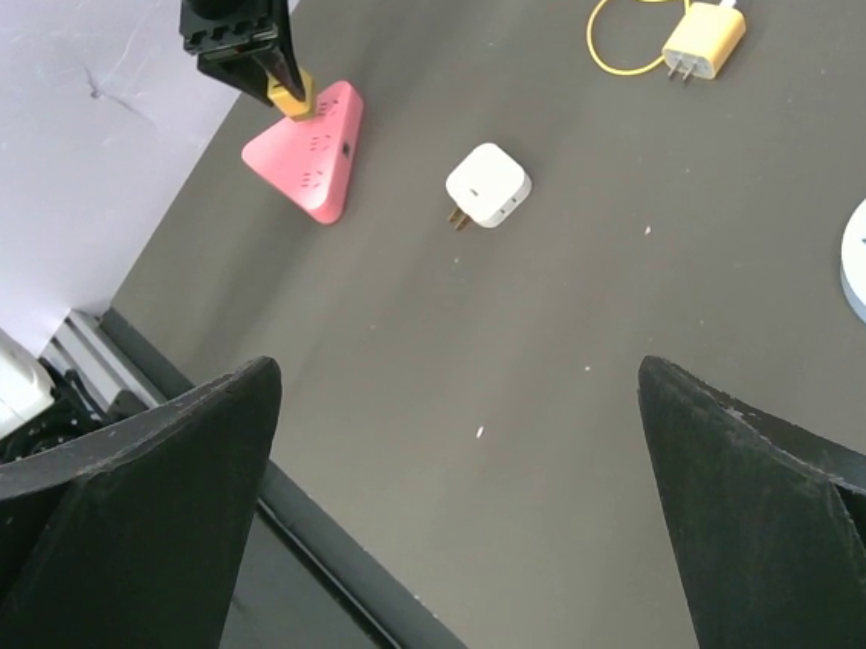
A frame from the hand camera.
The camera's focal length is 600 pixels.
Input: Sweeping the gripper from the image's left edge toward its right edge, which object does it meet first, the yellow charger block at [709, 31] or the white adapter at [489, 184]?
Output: the white adapter
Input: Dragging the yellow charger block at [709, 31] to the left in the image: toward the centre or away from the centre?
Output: toward the centre
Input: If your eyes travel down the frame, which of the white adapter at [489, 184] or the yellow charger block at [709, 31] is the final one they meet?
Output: the white adapter
